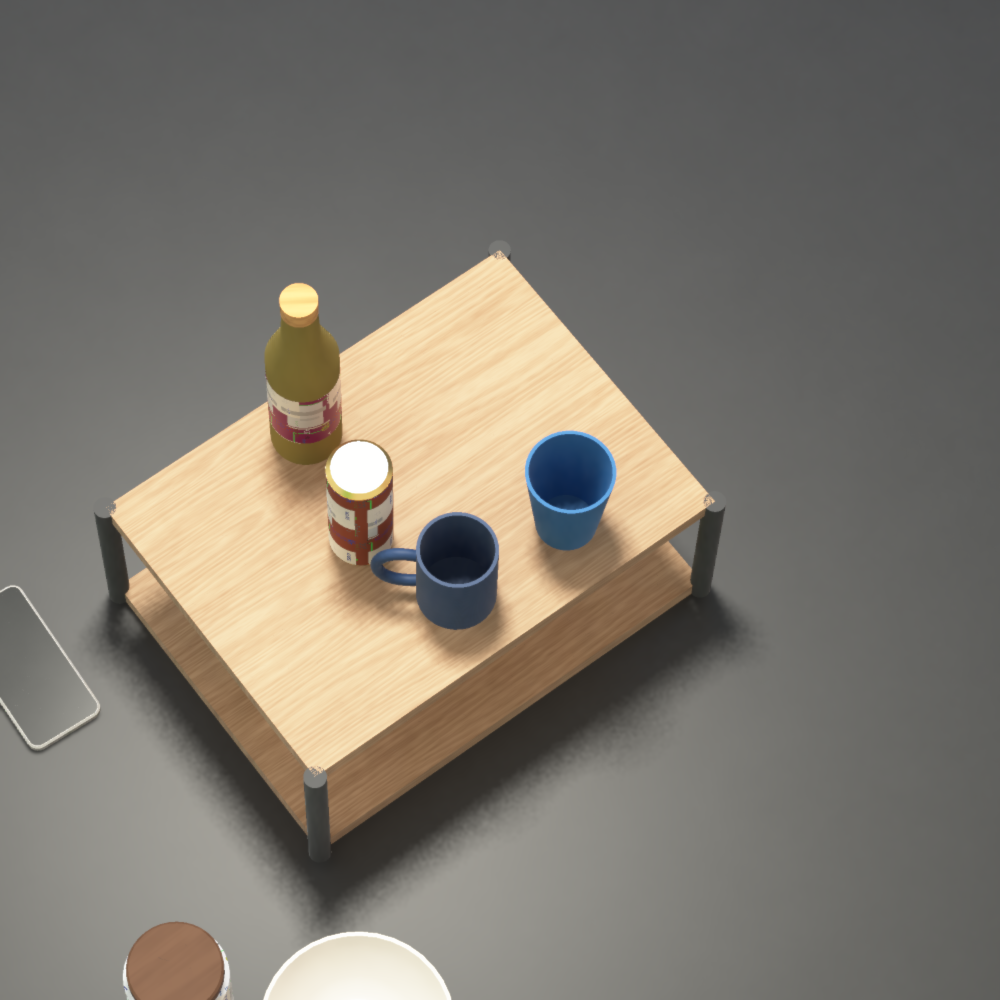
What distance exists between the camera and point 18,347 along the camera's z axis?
3.29 metres

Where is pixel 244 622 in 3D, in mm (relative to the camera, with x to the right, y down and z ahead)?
(-207, 99, 2989)

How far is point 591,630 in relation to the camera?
3166mm

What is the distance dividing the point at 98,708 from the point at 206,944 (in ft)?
0.97

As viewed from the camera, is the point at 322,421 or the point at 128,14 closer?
the point at 322,421

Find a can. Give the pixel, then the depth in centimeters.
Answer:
(359, 501), 289.7 centimeters

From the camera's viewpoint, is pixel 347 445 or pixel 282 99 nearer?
pixel 347 445

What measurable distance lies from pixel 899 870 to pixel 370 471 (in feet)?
1.92

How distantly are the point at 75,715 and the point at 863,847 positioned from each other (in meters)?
0.68

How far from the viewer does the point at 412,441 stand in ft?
10.05

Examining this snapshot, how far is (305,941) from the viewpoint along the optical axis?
3.06 metres

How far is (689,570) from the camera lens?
3.19 metres

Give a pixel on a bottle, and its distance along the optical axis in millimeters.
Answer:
(303, 381), 2920 millimeters

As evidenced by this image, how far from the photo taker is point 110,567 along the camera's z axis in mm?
3117

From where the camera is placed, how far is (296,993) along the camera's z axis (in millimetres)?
3021

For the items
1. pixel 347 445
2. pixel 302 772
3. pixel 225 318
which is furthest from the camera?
pixel 225 318

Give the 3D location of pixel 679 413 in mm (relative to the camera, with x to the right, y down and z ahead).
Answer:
(159, -77, 3275)

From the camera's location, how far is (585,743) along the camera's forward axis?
314.0cm

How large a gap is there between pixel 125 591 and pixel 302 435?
0.874ft
